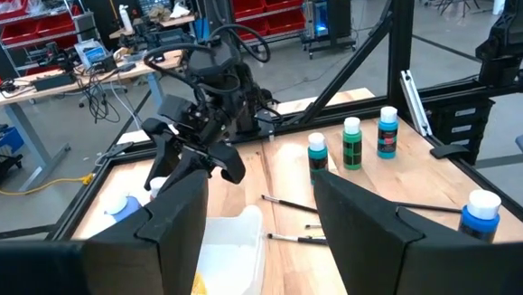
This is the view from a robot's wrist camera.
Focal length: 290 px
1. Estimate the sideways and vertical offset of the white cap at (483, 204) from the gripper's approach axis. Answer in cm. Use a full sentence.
To center the white cap at (483, 204) on the tool axis, the gripper moves 26.2 cm right and 12.6 cm down.
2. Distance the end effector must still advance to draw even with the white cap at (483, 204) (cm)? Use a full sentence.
Projected onto the approach axis, the distance from the fingertips to the white cap at (483, 204) comes to 17.8 cm.
